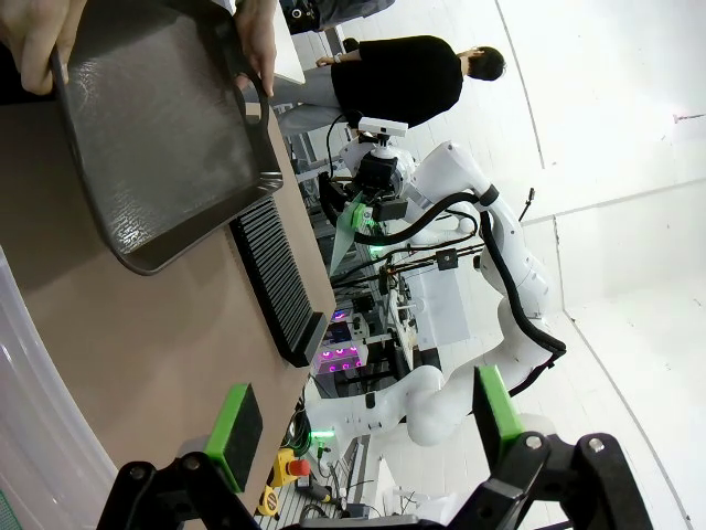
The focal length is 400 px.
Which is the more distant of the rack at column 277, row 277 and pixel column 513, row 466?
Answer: the rack at column 277, row 277
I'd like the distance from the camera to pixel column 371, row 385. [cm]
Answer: about 345.5 cm
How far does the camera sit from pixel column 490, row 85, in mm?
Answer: about 3535 mm
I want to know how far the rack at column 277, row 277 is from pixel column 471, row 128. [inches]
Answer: about 140.1 in
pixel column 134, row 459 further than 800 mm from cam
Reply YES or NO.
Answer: NO
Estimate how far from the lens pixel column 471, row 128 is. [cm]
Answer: about 372.6 cm
